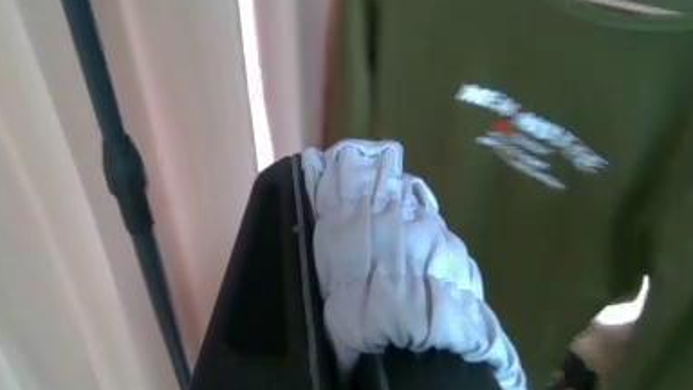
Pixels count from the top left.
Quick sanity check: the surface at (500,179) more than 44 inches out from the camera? No.
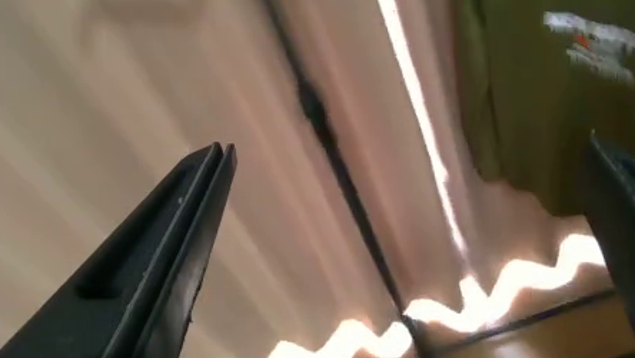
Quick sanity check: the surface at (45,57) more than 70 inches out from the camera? No.
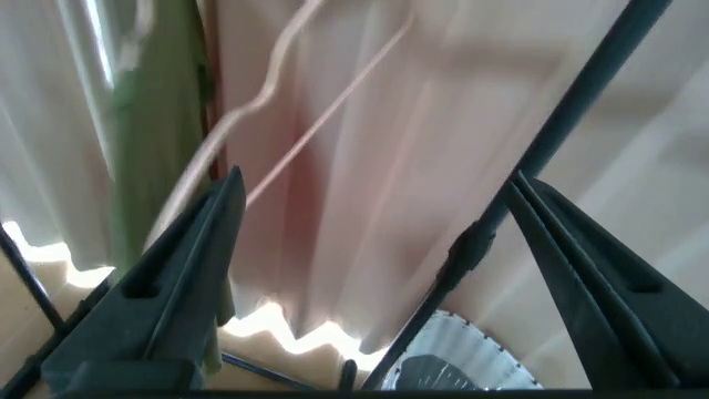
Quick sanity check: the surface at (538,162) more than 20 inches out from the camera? No.
